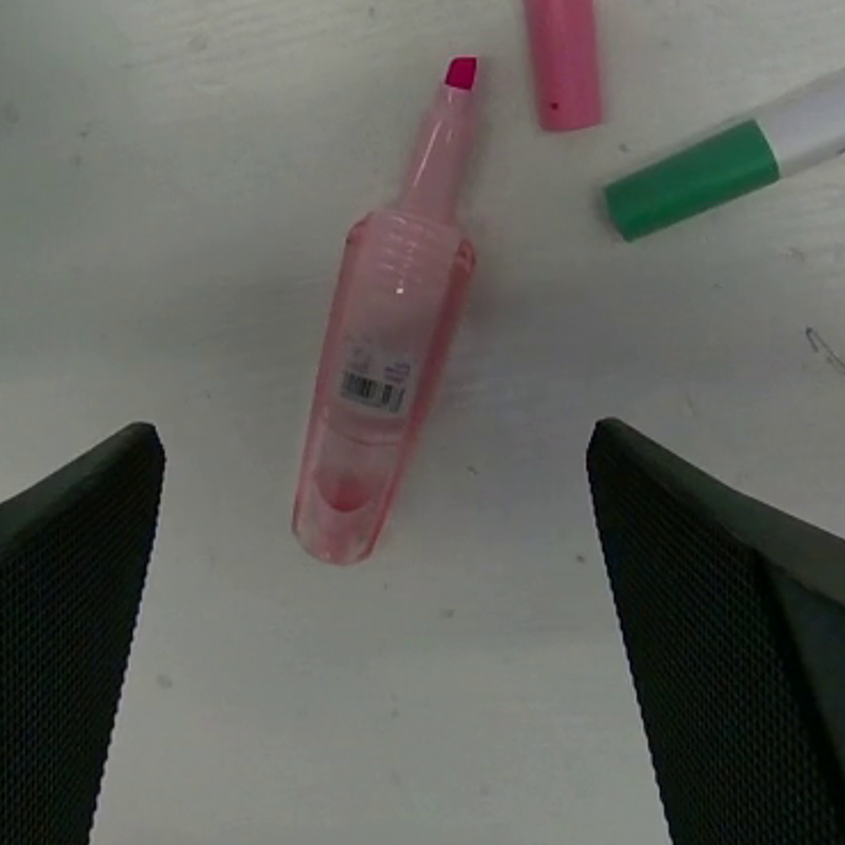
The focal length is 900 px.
Would moving the pink stubby tube located at 408,255 a bit to the right, as the camera sees it, bring it sideways closer to the green cap located at 729,163?
=> Yes
Suppose the green cap located at 729,163 and the pink stubby tube located at 408,255 trade spots. Would the green cap located at 729,163 then be the one farther right in the image?
=> No
